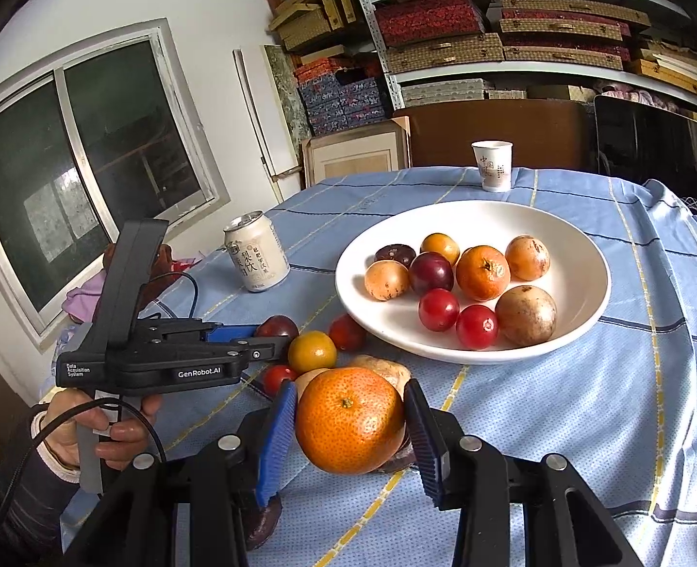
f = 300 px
What's the camera-distance offset of the point at (466, 260) beyond the mandarin at (349, 419)?
12.6 centimeters

whether the point at (530, 131) is farther from the viewer than the point at (277, 290)
Return a boolean.
True

If you stretched a string from the mandarin at (349, 419) straight to the point at (334, 493), how long would it be?
8.2 centimeters

Is the point at (286, 189) located more distant from the camera compared to the point at (334, 493)? Return a boolean.
True

Tell me how far it is between the point at (530, 131) and the point at (286, 189).
131.1 centimeters

What's the depth of the point at (468, 84) in this frame?
104.4 centimeters

depth from camera for the point at (526, 264)
22.8 centimeters

What is the direct line distance between the point at (468, 84) and the point at (466, 260)?
127.8 centimeters

